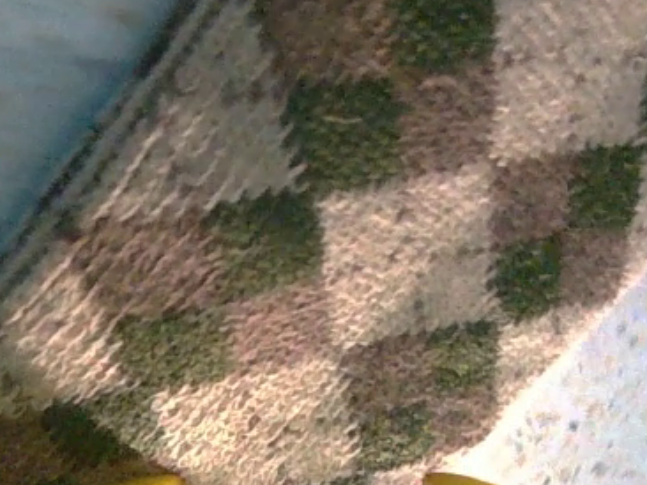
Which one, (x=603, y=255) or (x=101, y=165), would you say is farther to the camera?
(x=603, y=255)

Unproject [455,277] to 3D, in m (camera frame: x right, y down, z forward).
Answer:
(0.017, 0.005, 0.093)

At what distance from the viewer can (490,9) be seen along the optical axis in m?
0.078

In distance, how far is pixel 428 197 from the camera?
85mm

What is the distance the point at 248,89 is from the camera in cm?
6.9

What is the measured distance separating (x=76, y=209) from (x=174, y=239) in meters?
0.011

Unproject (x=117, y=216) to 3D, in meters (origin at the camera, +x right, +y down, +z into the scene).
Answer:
(-0.021, -0.003, 0.068)

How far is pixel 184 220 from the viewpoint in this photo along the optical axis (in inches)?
2.82

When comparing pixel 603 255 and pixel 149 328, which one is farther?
pixel 603 255

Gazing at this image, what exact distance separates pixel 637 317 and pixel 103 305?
0.099 m

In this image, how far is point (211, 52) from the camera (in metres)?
0.066

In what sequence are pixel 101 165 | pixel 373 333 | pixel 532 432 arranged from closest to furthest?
pixel 101 165 < pixel 373 333 < pixel 532 432

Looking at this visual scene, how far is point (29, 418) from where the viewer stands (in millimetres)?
72

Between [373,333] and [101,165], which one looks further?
[373,333]

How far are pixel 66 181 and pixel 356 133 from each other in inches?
1.23

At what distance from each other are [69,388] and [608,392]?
0.105 meters

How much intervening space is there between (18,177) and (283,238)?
0.029 m

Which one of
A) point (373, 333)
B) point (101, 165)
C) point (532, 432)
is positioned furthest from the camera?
point (532, 432)

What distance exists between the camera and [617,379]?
0.446ft

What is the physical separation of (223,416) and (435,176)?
39 millimetres

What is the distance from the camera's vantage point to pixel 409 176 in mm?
82

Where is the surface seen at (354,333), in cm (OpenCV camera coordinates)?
(0.4, 1.2, 8.9)

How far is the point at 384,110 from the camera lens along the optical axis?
0.077m
